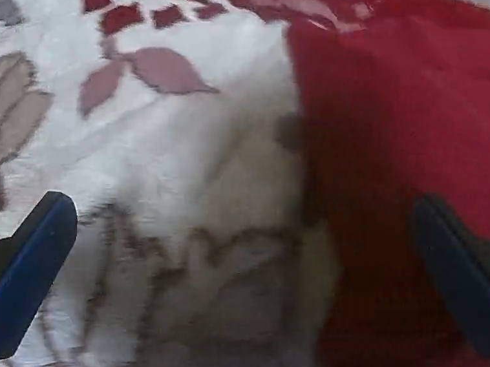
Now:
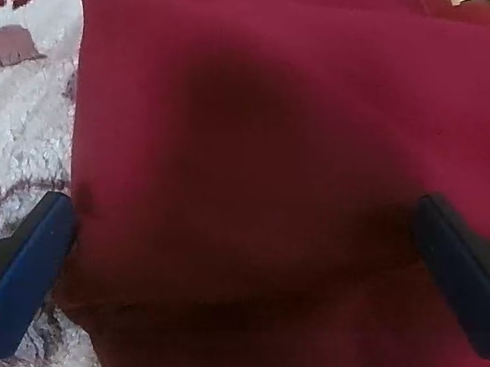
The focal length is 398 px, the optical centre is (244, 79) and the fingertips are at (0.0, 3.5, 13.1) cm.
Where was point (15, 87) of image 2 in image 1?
[192, 120]
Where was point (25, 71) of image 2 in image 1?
[202, 104]
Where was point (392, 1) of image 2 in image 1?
out of view
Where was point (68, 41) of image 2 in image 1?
[255, 80]
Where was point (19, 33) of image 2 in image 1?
[175, 59]
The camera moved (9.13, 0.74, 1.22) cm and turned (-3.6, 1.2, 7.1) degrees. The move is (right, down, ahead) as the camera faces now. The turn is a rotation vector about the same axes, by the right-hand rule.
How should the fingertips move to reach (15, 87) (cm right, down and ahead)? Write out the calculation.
Same point in image 1: (192, 120)
Lens distortion: too large to triangulate
Depth by eye ≈ 18.2 cm
Right of the camera ≈ -11.9 cm
Down from the camera ≈ 0.4 cm
Offset = (right, down, depth) − fingertips = (-11.9, 0.4, 18.2) − (0.0, 3.5, 13.1) = (-11.9, -3.1, 5.1) cm
Between the fingers? no
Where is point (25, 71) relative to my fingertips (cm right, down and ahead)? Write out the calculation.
Same point in image 1: (202, 104)
Lens distortion: too large to triangulate
Depth by eye ≈ 19.0 cm
Right of the camera ≈ -11.7 cm
Down from the camera ≈ -0.4 cm
Offset = (right, down, depth) − fingertips = (-11.7, -0.4, 19.0) − (0.0, 3.5, 13.1) = (-11.7, -3.9, 5.9) cm
Between the fingers? no
